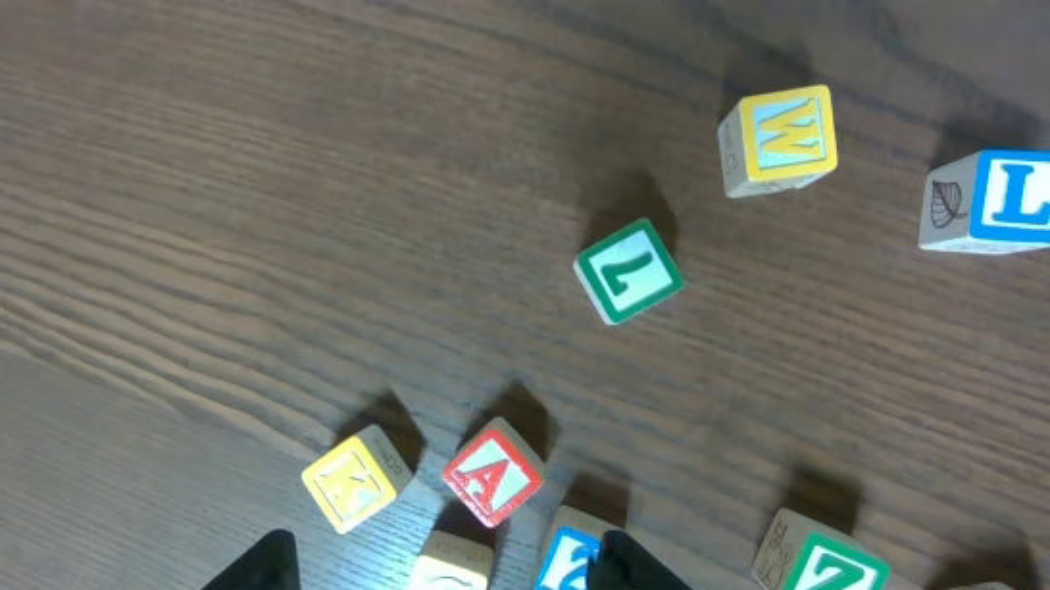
Prompt: Estimate the width of the yellow-faced cube @ (354, 479): is it below 1 inch? Yes or no?
Response: no

Prompt: I need the yellow-faced cube @ (354, 479) at the block @ (816, 569). Do I move it left or right in the picture?
Response: right

Prompt: With respect to the picture, does the block @ (816, 569) head down or up to reach the yellow-faced cube @ (354, 479)?
Response: up

